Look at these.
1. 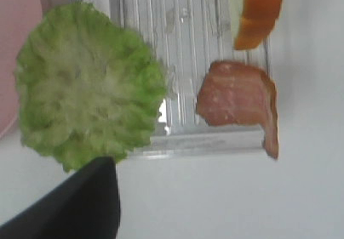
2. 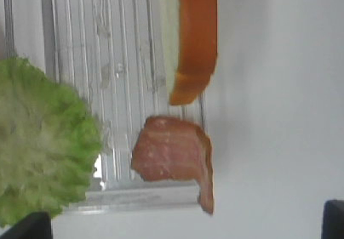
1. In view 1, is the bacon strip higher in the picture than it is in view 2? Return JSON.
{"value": "yes"}
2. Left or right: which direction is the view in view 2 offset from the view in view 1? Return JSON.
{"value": "right"}
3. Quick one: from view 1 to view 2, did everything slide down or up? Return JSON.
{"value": "down"}
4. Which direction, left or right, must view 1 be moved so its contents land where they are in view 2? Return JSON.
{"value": "left"}
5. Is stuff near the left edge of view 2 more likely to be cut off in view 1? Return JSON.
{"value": "no"}
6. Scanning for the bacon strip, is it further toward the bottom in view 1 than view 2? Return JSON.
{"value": "no"}
